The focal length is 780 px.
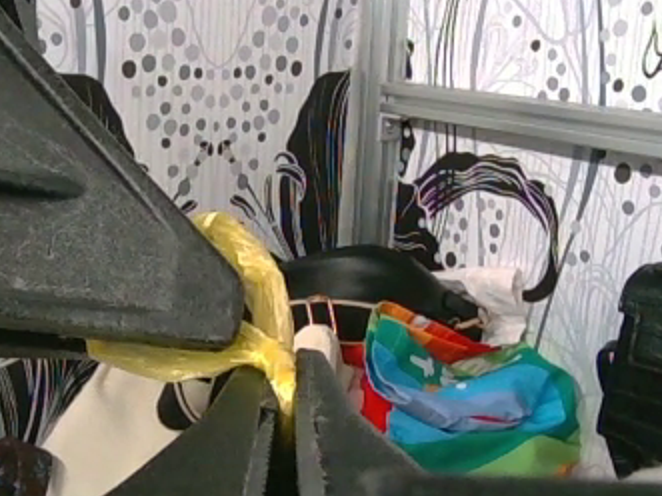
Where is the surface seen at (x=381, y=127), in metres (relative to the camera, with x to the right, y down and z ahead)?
(0.052, -0.128, 0.837)

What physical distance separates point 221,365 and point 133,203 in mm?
31

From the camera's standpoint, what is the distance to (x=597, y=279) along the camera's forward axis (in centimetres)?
68.4

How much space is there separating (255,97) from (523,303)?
0.327 m

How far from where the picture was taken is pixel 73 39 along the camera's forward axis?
2.112 ft

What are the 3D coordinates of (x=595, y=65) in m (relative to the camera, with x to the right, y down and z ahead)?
(0.217, -0.150, 0.656)

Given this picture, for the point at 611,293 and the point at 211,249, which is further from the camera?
the point at 611,293

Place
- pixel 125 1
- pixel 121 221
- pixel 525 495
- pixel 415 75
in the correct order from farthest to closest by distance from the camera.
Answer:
pixel 415 75
pixel 125 1
pixel 121 221
pixel 525 495

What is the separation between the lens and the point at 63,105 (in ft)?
0.428

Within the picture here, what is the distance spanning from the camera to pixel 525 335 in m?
0.749

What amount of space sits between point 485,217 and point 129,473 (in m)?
0.409

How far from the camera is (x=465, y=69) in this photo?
761 millimetres

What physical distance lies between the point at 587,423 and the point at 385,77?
0.396 metres

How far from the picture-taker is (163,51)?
0.698m

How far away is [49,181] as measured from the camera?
0.128 meters

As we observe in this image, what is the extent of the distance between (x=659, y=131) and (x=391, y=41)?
31.7cm

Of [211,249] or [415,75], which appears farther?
[415,75]

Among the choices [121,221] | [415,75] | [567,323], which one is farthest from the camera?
[415,75]

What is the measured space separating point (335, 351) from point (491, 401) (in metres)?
0.138

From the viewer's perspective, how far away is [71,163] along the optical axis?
5.07 inches

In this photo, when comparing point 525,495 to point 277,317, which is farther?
point 277,317

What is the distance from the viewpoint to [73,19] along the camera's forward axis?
0.639 m

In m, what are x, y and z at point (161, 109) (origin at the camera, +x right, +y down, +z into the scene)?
(-0.157, -0.128, 0.713)
